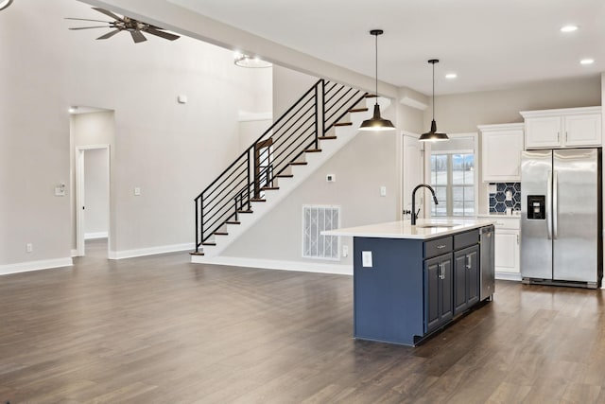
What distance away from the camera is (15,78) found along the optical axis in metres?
8.46

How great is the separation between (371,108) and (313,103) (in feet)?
5.11

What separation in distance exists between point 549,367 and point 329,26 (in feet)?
10.9

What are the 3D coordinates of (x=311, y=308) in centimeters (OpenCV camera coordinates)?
(9, 112, 589)

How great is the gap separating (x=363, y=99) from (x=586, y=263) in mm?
3825

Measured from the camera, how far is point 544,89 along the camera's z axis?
7.97 meters

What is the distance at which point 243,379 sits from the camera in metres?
3.70

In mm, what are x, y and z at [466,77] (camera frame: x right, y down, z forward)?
(2158, -1642, 7371)

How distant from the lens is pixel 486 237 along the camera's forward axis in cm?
618

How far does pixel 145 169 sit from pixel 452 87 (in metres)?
5.82

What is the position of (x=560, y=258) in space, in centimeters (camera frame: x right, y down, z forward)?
(336, 74, 730)

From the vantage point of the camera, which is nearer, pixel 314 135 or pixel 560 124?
pixel 560 124

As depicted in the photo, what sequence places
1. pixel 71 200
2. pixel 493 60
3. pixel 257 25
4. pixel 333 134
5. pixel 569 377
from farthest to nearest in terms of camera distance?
pixel 71 200, pixel 333 134, pixel 493 60, pixel 257 25, pixel 569 377

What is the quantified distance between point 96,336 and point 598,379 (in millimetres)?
3884

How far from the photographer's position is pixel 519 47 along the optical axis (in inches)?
232

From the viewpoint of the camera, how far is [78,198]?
1058cm

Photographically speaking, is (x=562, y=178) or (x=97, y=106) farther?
(x=97, y=106)

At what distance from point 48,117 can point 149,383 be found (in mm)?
6638

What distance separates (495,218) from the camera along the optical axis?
7.94 m

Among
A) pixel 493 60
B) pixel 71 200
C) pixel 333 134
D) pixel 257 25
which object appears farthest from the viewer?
pixel 71 200

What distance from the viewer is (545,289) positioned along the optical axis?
7117 mm

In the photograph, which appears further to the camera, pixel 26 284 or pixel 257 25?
pixel 26 284

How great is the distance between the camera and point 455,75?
7234 millimetres
